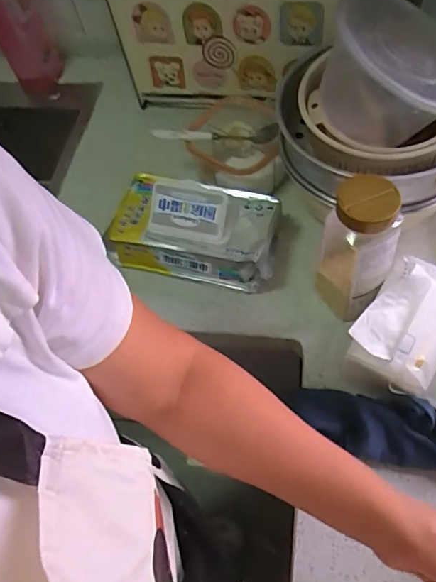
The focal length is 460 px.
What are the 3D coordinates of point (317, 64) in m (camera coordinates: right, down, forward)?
(0.130, -0.286, 0.594)

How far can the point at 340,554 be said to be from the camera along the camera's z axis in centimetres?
46.6

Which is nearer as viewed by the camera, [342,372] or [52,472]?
[52,472]

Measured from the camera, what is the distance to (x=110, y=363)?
306 millimetres

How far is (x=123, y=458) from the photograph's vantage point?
262 mm

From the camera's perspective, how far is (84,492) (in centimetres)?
23.0

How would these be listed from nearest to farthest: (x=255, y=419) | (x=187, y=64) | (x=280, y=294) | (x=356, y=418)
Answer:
(x=255, y=419), (x=356, y=418), (x=280, y=294), (x=187, y=64)

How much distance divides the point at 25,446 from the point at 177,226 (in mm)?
429

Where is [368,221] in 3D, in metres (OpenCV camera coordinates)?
(0.152, -0.068, 0.452)

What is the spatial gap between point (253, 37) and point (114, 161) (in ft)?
1.30

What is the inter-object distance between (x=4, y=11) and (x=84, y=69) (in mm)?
158

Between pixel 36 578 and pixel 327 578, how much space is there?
0.35 metres

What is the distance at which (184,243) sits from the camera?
0.61m

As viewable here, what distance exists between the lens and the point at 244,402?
353 mm

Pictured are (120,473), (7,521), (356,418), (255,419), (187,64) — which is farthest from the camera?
(187,64)

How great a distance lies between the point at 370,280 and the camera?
540mm

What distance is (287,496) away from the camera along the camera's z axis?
35.2 cm

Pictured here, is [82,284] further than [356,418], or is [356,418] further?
[356,418]

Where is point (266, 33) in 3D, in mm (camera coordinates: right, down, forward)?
(76, -375, 692)

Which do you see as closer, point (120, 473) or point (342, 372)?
point (120, 473)

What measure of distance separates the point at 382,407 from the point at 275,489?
0.688 feet

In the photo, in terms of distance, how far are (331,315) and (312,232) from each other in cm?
13.7

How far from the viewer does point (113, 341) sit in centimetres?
29.0
